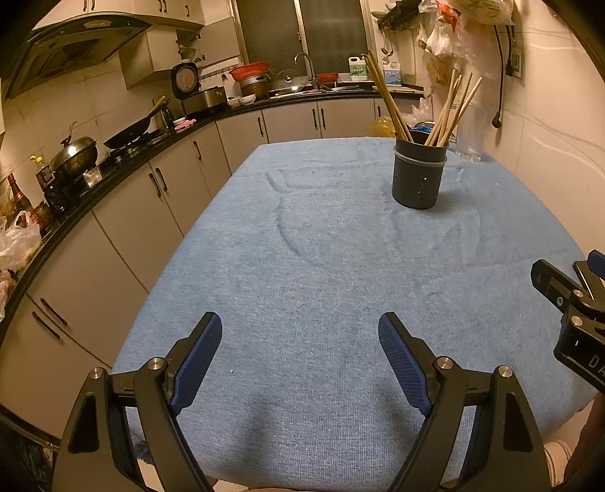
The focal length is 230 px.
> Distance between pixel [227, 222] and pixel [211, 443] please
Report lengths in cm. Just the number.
29.2
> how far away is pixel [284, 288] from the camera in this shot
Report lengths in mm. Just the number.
232
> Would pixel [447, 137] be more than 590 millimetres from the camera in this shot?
no
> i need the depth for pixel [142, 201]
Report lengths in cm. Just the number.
81.0
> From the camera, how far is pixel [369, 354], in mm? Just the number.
168
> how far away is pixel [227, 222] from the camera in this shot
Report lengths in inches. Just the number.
13.3
